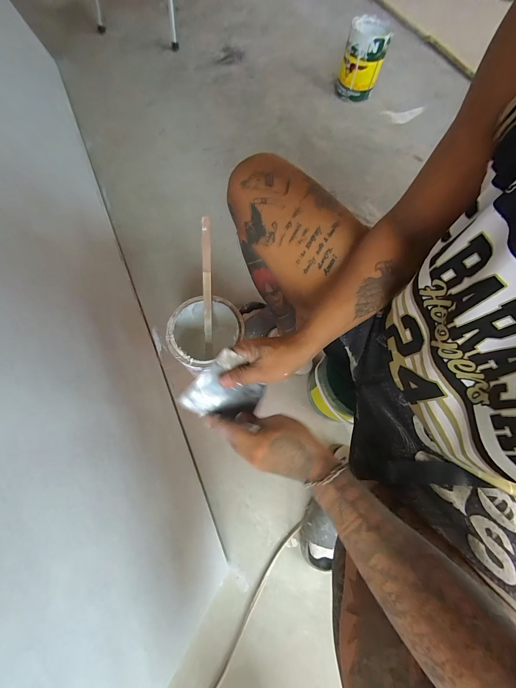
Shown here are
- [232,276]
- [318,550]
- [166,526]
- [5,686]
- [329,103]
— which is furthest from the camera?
[329,103]

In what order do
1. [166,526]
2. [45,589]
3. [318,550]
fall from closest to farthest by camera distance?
[45,589], [166,526], [318,550]

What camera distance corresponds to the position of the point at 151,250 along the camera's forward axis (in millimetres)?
911

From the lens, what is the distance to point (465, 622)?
207 millimetres

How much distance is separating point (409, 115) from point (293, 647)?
1.947 m

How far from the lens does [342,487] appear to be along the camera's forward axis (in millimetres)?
296

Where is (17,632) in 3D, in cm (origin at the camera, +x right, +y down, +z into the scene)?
(-20.9, 25.1, 23.4)

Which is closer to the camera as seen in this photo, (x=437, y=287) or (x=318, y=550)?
(x=437, y=287)

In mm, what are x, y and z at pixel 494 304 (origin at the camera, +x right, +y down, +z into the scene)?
(183, -31, 207)

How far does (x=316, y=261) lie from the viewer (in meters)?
0.428

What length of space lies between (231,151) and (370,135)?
637 millimetres

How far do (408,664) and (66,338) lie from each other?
0.633m

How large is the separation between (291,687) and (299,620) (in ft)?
0.345

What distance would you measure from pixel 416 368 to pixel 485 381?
0.069 meters

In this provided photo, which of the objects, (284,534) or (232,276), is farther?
(232,276)

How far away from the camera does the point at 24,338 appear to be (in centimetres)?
42.4

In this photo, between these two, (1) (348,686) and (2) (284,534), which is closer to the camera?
(1) (348,686)

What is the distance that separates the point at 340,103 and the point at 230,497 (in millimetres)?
1678

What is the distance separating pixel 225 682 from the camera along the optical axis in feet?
1.770

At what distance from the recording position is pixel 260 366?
34.4cm

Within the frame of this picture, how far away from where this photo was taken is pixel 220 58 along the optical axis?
147.0 centimetres

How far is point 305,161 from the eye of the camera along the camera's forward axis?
1.043m

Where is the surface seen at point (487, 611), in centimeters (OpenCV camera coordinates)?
(18.1, 21.0, 21.3)
